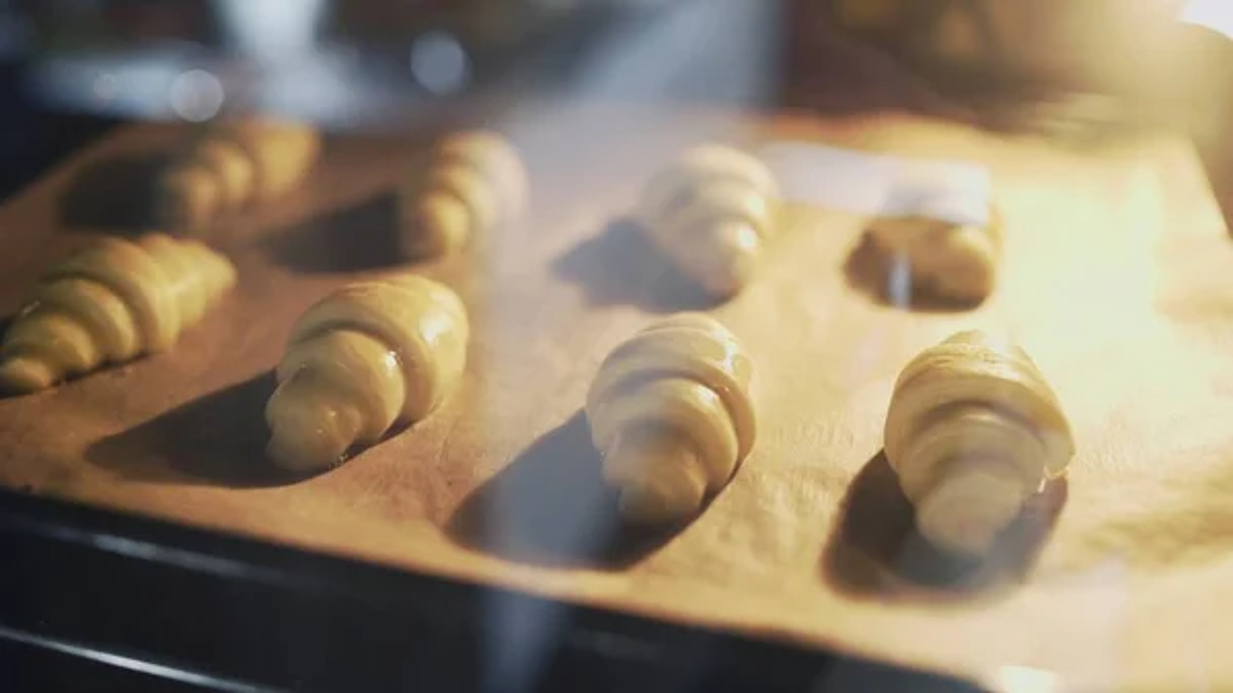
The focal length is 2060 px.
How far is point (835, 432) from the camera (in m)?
0.67
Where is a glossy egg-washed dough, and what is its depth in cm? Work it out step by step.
Position in the image: (973, 439)
Opposite edges: (962, 552), (985, 334)
Apparent size = sqrt((985 - 962)^2 + (552 - 334)^2) = 219 px
True size: about 6.5 cm
Distance from the camera = focal length * true size / apparent size = 2060 * 6.5 / 219 = 61.1 cm
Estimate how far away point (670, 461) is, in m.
0.61
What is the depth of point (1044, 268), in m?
0.78
